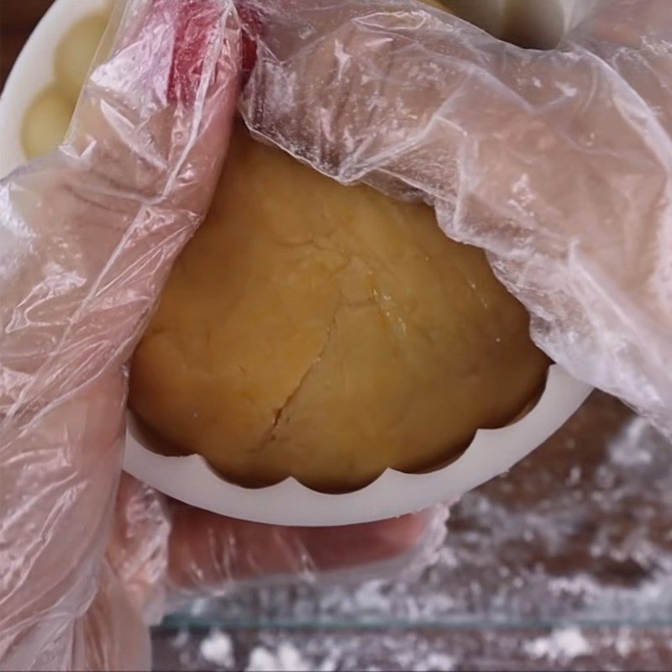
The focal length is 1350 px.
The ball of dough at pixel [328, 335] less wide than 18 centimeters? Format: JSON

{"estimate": true}

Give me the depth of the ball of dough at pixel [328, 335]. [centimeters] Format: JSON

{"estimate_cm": 25.4}

